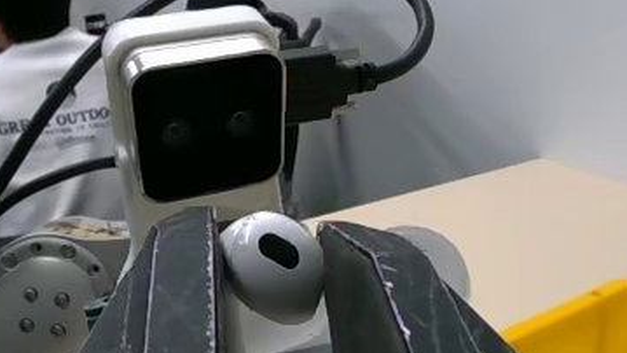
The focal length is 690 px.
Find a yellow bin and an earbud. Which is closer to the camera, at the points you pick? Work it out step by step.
Yellow bin: at (626, 325), depth ≈ 41.8 cm
Earbud: at (273, 257), depth ≈ 9.7 cm
Comparison: 9.7 < 41.8
Closer: earbud
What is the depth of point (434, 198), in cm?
81.8
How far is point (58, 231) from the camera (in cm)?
26.5
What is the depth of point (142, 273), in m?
0.076
